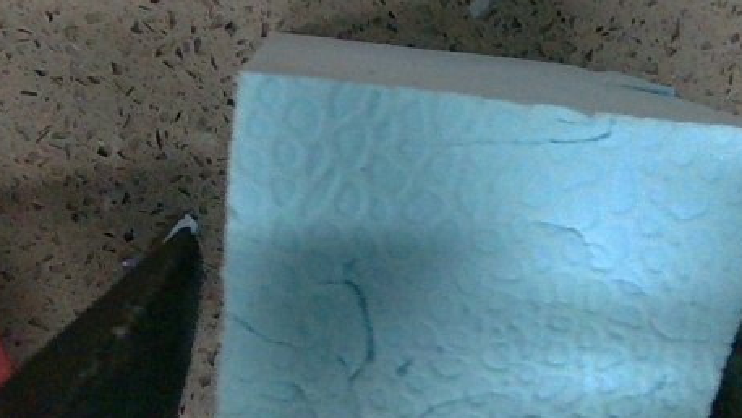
How far does the camera sit from the blue block located at (x=493, y=258)? Roughly is fine.

7 cm

